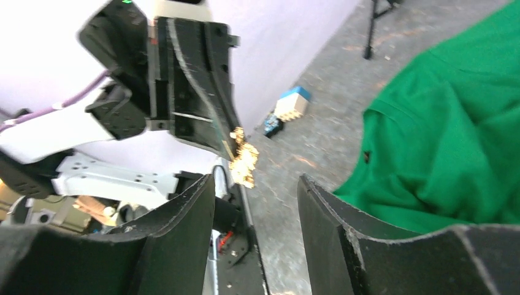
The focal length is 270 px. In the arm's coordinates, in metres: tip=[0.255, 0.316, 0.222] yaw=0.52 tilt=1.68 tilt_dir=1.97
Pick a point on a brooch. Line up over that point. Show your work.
Brooch: pixel (244, 161)
Spot straight below the gripper: (421, 277)
Offset right in the image ≈ -0.015 m
Offset up in the image ≈ 0.027 m
Image right, in the arm's axes = (cos(yaw), sin(yaw)) = (cos(0.52), sin(0.52)) = (0.868, 0.497)
Image up, in the arm's axes = (-sin(yaw), cos(yaw)) = (-0.497, 0.868)
Move = offset right · image right + offset up · image up = -0.015 · (0.868, 0.497) + 0.027 · (-0.497, 0.868) = (-0.026, 0.016) m
New position = tip + move = (0.255, 0.316) + (-0.026, 0.016) = (0.229, 0.332) m
Distance to move = √((-0.026)² + 0.016²) = 0.031 m
Already lined up (within 0.02 m)? 0.031 ≥ 0.02, so no
